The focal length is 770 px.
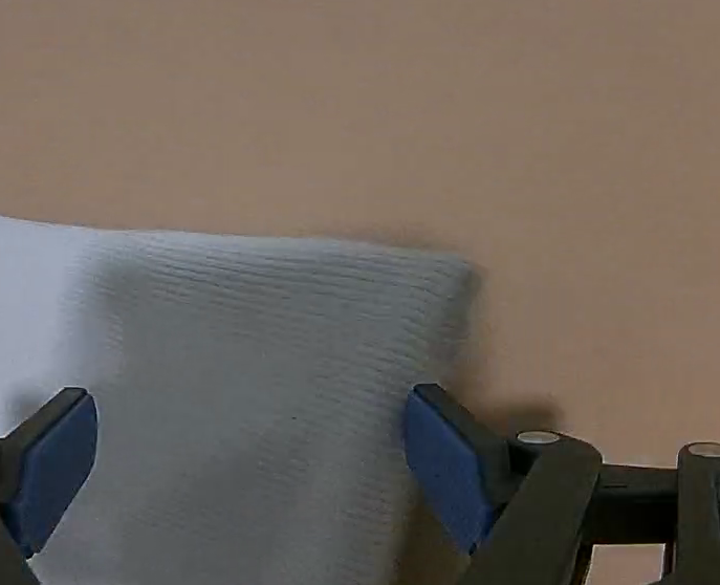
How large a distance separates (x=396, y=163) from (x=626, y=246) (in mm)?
70

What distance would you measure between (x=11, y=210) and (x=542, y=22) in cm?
19.7

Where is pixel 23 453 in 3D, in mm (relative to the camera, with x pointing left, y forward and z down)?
(45, 100, 23)

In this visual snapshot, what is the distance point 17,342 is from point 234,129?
100 mm

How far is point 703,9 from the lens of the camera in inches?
8.06

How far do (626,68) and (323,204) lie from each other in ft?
0.314

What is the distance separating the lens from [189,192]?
0.243 metres

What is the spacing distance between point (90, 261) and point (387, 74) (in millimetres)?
111

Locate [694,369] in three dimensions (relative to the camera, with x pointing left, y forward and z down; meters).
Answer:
(-0.078, 0.171, 0.019)

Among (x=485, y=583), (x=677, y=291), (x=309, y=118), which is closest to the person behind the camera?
(x=485, y=583)

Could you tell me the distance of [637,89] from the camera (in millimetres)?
204

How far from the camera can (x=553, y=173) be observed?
0.204m

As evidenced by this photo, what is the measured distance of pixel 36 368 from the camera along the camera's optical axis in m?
0.232

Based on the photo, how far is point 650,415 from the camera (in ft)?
0.560

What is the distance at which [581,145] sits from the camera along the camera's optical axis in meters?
0.204

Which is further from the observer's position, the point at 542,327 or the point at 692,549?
the point at 542,327

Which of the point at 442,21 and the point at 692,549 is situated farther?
the point at 442,21

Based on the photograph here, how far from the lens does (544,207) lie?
20.1cm

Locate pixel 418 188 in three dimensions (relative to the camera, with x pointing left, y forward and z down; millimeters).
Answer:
(-16, 216, -28)

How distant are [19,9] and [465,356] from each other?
27.3 centimetres

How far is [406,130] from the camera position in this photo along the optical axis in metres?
0.225

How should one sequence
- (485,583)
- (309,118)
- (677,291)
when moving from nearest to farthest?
1. (485,583)
2. (677,291)
3. (309,118)
